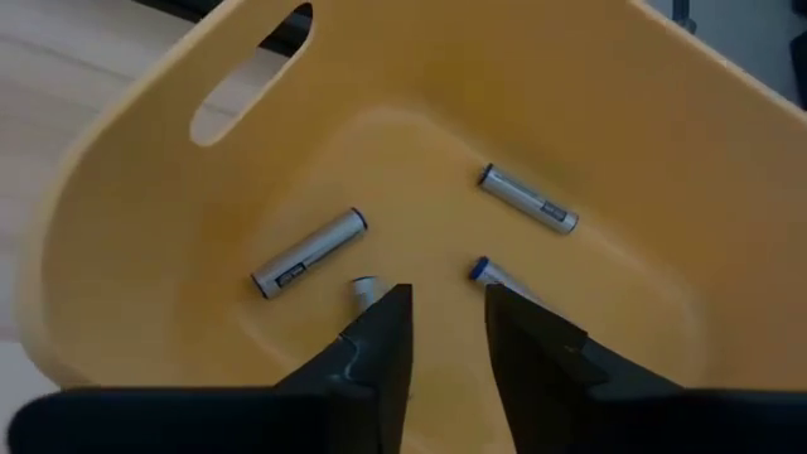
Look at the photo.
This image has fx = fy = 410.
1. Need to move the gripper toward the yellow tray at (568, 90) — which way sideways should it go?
right
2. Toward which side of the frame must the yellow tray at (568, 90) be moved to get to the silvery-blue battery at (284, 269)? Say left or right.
left
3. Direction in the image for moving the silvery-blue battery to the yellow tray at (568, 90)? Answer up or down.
up
